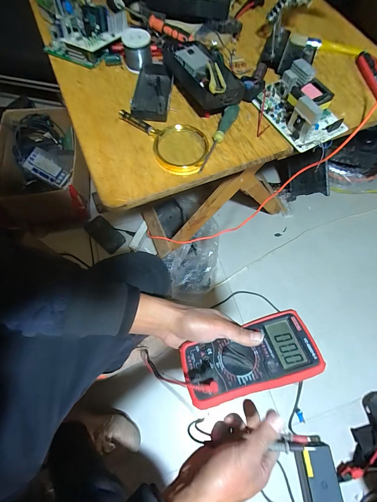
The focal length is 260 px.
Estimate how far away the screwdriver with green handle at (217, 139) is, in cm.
44.8
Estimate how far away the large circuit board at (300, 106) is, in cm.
46.0
